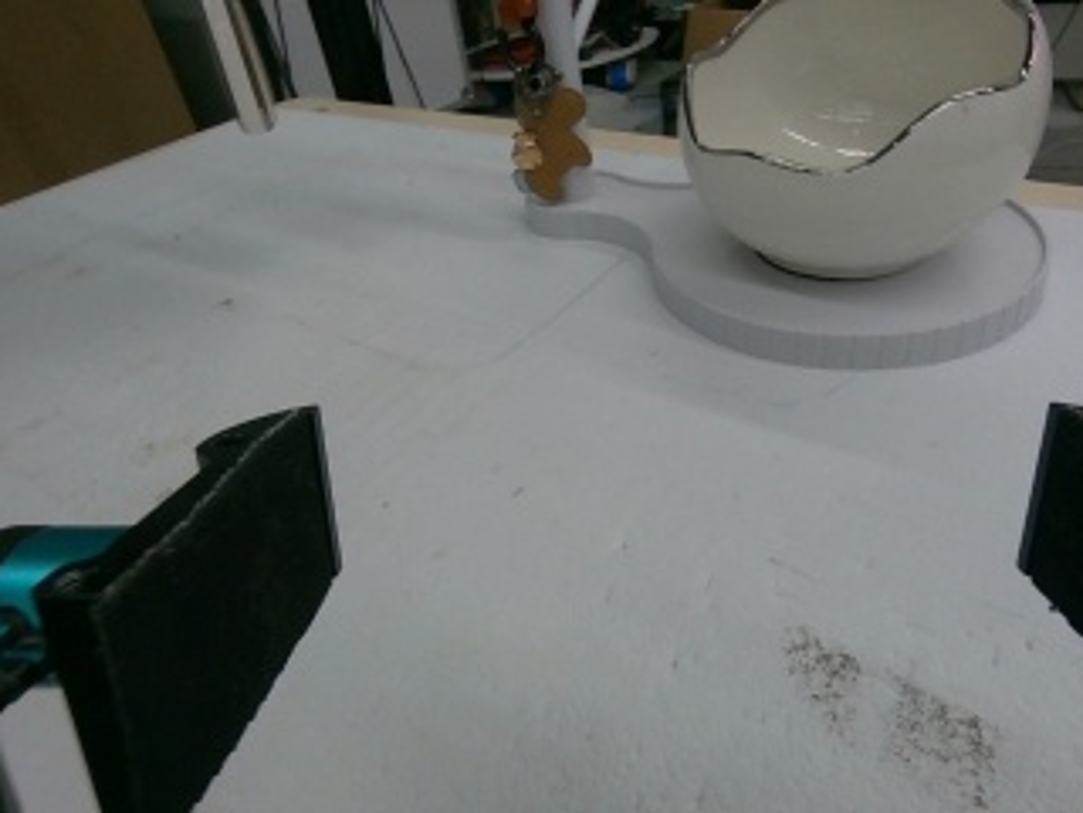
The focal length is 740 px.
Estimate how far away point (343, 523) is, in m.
0.240
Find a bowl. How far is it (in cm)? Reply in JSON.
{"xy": [864, 110], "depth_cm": 32.9}
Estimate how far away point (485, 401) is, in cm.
28.5
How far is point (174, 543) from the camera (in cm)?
6.1
